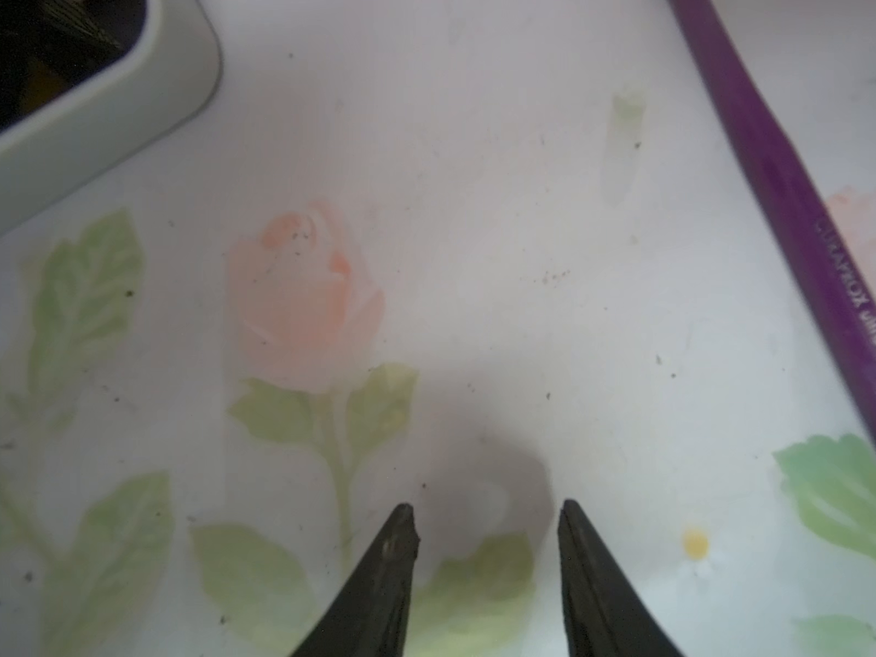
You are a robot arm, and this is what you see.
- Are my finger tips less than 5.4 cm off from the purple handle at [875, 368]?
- nope
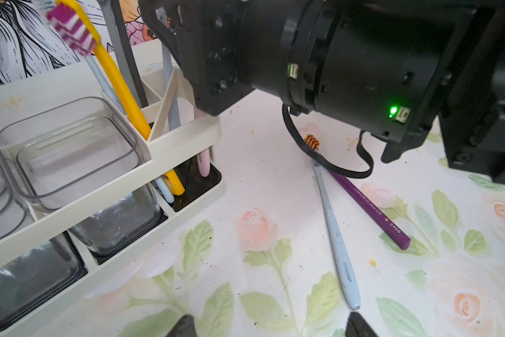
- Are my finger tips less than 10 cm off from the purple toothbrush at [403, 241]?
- nope
